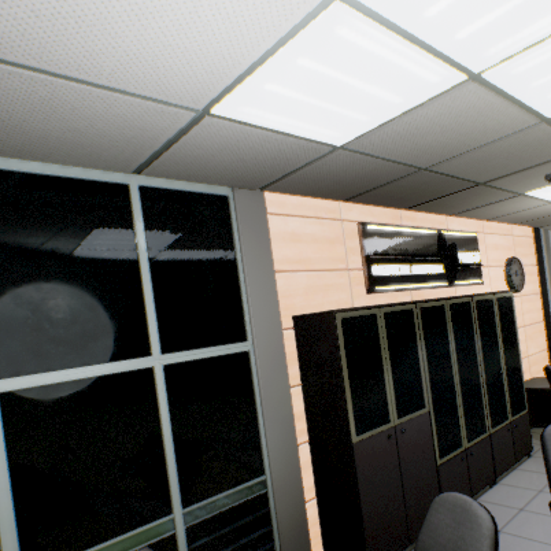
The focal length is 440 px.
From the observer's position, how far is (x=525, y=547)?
10.6 ft

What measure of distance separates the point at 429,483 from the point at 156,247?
313 centimetres

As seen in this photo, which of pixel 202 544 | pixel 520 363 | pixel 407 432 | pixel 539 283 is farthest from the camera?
pixel 539 283

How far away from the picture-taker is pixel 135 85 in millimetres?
2162

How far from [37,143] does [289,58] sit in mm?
1488

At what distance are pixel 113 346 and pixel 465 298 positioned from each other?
3547 millimetres

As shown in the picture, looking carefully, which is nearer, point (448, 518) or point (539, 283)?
point (448, 518)

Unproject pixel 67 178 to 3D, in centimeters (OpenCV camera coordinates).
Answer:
(-126, -57, 303)

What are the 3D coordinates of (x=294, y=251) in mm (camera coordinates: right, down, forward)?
(193, -195, 3987)

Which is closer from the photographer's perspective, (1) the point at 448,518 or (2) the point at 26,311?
(1) the point at 448,518

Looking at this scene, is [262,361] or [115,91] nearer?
[115,91]

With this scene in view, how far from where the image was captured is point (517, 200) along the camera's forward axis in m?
5.13

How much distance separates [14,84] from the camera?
6.90 ft

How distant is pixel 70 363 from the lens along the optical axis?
9.27 feet

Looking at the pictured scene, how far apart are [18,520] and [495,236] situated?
6503 mm

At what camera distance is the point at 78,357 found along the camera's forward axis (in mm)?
2858

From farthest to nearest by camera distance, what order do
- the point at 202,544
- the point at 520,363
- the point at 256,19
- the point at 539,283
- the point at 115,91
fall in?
the point at 539,283 → the point at 520,363 → the point at 202,544 → the point at 115,91 → the point at 256,19

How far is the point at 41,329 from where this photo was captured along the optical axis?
9.12 feet

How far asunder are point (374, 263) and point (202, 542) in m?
2.97

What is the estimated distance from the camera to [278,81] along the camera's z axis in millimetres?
2195

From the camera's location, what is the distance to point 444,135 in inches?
117

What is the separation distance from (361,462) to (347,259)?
1967mm

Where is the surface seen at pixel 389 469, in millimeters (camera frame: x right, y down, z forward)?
(980, 1658, 3481)
